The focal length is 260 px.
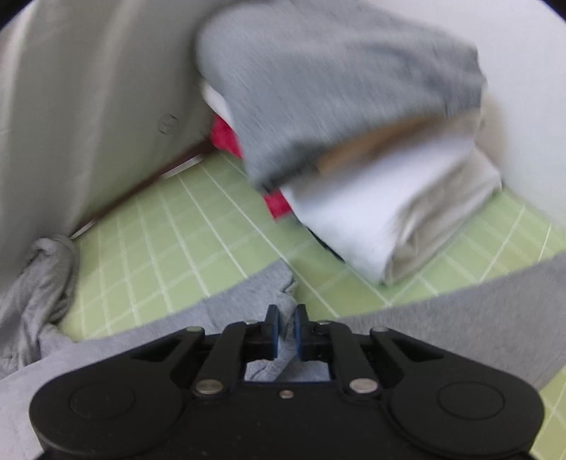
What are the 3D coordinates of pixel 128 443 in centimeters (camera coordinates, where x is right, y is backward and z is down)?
(-3.1, -3.2, 3.7)

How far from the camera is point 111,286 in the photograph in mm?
247

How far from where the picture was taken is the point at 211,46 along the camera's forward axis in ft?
0.68

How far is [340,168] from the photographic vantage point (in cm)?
18.8

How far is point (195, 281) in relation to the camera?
0.781ft

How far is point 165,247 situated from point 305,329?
22.8cm

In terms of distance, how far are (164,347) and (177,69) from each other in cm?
31.7

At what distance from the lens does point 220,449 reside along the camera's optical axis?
3.7 centimetres

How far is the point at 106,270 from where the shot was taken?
0.864ft

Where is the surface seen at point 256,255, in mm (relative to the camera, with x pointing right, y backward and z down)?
(-32, -249, 8)

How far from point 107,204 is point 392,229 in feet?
1.24

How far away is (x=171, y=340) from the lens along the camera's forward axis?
7.9cm

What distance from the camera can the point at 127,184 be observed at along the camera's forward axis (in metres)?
0.32

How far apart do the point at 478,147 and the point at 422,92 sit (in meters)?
0.21

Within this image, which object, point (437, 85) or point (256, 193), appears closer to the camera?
point (437, 85)

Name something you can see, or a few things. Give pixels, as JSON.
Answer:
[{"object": "hood", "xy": [38, 283]}]

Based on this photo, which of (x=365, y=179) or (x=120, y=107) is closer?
(x=365, y=179)

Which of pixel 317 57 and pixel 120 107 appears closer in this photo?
pixel 317 57
